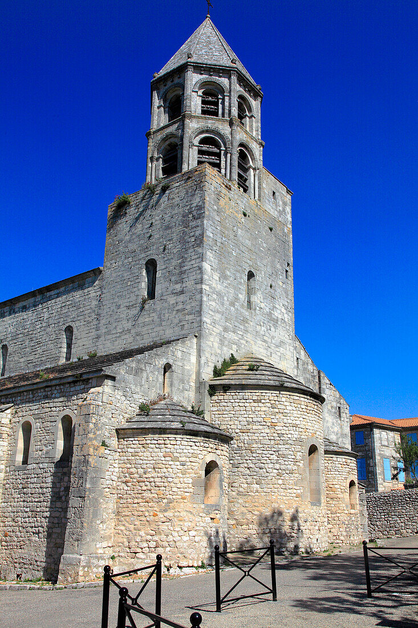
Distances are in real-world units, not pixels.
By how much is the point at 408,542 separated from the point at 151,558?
1385 centimetres

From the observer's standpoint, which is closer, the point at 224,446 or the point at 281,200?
the point at 224,446

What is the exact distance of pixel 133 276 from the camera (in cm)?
1964

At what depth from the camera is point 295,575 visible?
1137 cm

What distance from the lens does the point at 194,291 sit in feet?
56.8

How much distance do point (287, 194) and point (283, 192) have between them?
330 mm

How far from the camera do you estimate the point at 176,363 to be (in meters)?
15.7

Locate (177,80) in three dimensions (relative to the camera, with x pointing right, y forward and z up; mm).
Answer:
(-1328, 21984, 9889)

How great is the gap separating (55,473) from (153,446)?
2686mm

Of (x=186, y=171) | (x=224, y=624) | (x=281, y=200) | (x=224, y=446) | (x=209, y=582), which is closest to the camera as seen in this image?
(x=224, y=624)

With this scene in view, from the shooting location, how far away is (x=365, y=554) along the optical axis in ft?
29.7

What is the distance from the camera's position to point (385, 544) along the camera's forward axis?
20.5m

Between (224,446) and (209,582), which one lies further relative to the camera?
(224,446)

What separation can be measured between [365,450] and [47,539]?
29.0 m

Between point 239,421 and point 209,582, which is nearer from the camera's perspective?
point 209,582

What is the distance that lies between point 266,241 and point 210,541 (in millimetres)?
12112

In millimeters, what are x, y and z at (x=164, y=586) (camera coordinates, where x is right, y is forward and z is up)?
(-910, 10617, -5557)

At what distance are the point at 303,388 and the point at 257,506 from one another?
3869 mm

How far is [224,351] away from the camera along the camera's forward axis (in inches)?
685

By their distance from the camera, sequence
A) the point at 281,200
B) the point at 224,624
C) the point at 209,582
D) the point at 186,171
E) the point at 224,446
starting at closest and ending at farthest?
the point at 224,624
the point at 209,582
the point at 224,446
the point at 186,171
the point at 281,200

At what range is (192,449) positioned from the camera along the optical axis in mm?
13352

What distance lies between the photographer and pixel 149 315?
18.4 metres

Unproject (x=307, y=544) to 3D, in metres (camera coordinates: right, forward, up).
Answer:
(2.80, 14.74, -6.53)
